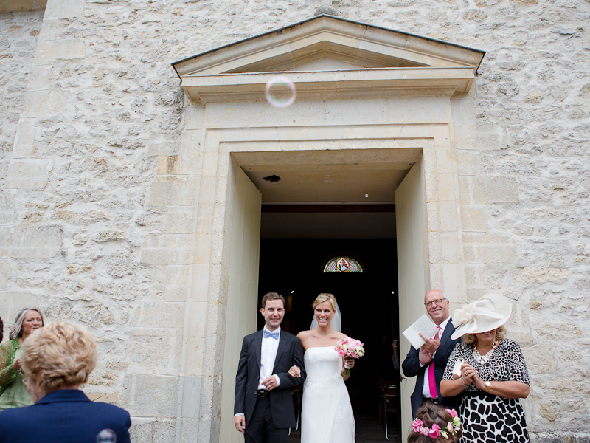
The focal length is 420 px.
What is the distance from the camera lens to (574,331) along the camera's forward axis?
351 centimetres

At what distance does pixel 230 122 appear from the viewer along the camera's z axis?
14.2ft

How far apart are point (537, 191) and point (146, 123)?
3.90m

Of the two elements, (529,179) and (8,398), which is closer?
(8,398)

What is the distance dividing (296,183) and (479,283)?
2.48 meters

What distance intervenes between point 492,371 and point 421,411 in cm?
75

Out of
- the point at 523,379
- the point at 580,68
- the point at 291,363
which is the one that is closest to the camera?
the point at 523,379

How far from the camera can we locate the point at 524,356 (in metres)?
3.47

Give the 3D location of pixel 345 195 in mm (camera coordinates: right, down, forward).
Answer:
(690, -357, 5769)

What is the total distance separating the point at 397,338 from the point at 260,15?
21.1 feet

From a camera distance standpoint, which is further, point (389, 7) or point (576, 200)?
point (389, 7)

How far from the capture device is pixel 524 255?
3.71m

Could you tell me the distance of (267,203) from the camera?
6.28 m

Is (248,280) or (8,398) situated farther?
(248,280)

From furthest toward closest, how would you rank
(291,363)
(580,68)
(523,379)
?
(580,68) > (291,363) > (523,379)

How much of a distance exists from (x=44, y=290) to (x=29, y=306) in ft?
0.63

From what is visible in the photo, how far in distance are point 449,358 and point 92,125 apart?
4.09m

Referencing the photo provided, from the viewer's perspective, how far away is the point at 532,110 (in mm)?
4054

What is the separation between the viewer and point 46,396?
148cm

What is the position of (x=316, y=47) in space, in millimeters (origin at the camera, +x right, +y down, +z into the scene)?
(224, -1786, 4349)

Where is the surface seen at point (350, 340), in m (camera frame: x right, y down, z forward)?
(0.43, 0.91, 3.25)

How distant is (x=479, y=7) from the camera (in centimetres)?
448

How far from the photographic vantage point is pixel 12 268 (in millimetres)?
4131
